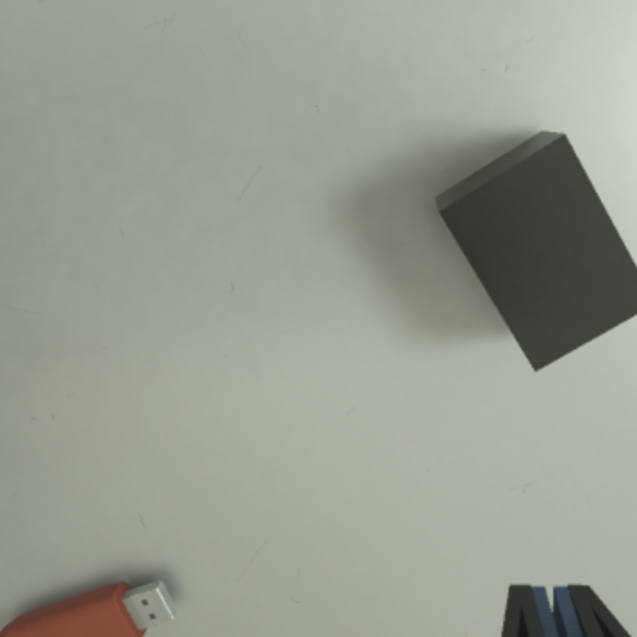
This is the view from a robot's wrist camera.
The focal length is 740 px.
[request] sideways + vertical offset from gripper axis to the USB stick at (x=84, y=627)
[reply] 12.0 cm to the left; 7.5 cm down.
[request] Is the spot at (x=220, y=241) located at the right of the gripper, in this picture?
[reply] No.
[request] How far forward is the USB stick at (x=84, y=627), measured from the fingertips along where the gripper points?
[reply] Approximately 10.2 cm.
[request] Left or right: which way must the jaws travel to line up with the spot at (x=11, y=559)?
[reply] Left.
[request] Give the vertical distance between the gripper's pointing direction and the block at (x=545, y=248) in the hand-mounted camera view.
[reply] 4.2 cm up.
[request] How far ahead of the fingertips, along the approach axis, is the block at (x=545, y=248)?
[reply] Approximately 7.8 cm.
